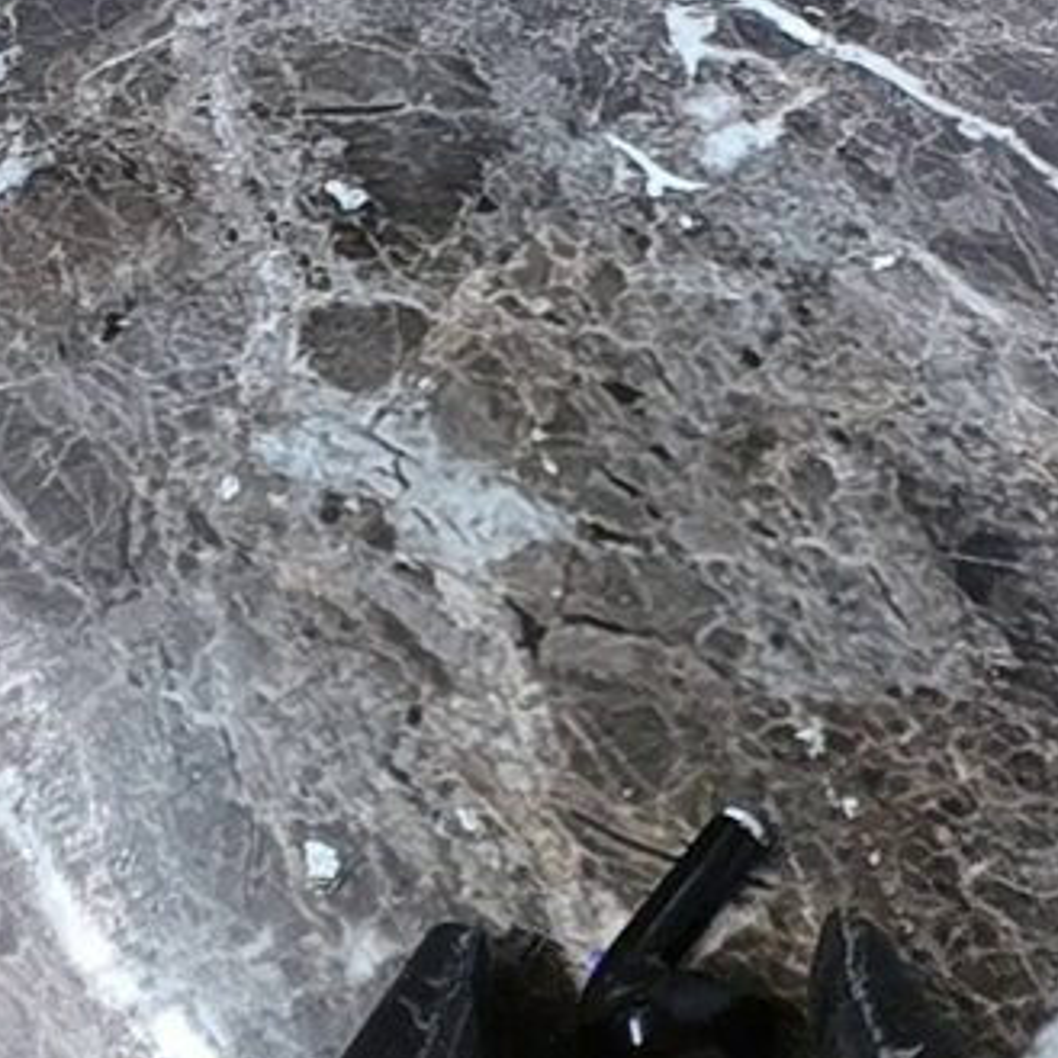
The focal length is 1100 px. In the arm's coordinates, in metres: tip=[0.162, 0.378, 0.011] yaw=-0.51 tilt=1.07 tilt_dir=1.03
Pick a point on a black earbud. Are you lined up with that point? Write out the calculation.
Black earbud: pixel (673, 1046)
Spot straight below the gripper: (651, 974)
Error right in the image ≈ 0.002 m
Error up in the image ≈ -0.007 m
Image right, in the arm's axes = (cos(yaw), sin(yaw)) = (cos(-0.51), sin(-0.51)) = (0.873, -0.488)
Image up, in the arm's axes = (-sin(yaw), cos(yaw)) = (0.488, 0.873)
Move = error right × image right + error up × image up = 0.002 × (0.873, -0.488) + (-0.007) × (0.488, 0.873) = (-0.002, -0.007) m
Target = tip + move = (0.162, 0.378) + (-0.002, -0.007) = (0.160, 0.371) m
Length of the move = √((-0.002)² + (-0.007)²) = 0.007 m
Lined up (within 0.02 m)? 0.007 < 0.02, so yes
